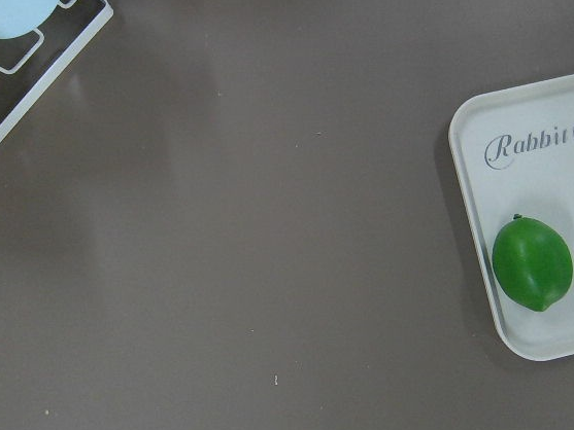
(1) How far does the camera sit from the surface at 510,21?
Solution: 41.4cm
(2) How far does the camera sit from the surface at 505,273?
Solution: 36.5cm
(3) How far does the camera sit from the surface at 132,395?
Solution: 38.6cm
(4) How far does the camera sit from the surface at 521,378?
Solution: 38.7cm
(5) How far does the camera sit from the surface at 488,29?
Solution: 41.3cm
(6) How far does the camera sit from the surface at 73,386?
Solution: 38.6cm
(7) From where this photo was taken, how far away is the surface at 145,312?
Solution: 39.1cm
